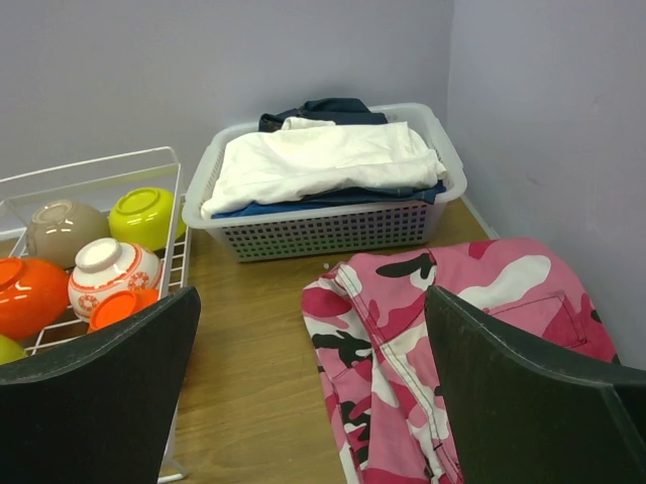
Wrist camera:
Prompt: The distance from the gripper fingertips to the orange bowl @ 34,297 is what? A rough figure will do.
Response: 44 centimetres.

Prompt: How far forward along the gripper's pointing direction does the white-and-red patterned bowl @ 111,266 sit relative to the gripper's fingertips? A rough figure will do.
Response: 19 centimetres.

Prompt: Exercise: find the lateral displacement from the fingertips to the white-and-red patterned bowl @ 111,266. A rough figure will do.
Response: 23 centimetres left.

